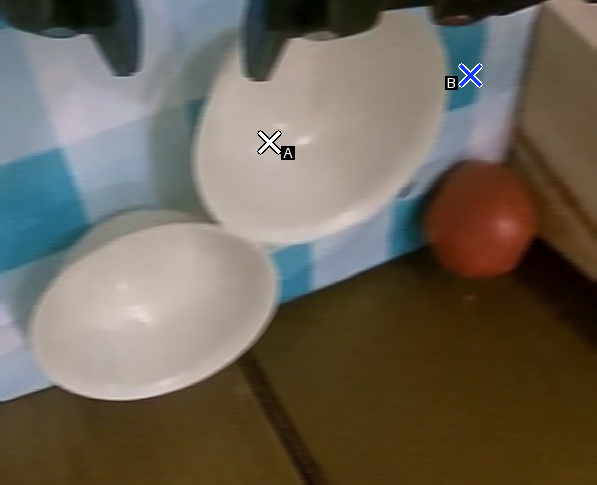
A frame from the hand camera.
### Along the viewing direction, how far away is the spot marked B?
Its depth is about 12.7 inches.

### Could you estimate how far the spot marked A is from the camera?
Around 10.5 inches.

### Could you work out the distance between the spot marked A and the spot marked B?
It comes to 5.1 inches.

